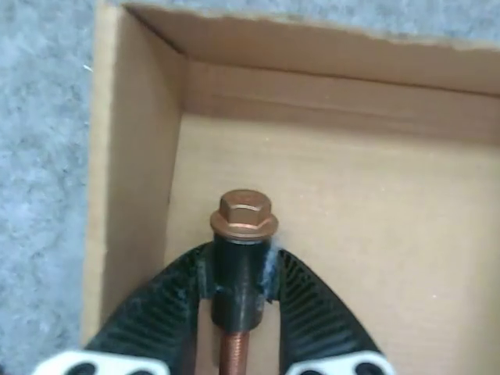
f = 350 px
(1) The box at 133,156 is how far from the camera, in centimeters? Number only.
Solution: 8.9
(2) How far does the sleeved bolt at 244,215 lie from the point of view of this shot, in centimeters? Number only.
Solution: 10.4
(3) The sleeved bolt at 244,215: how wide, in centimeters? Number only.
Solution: 2.0
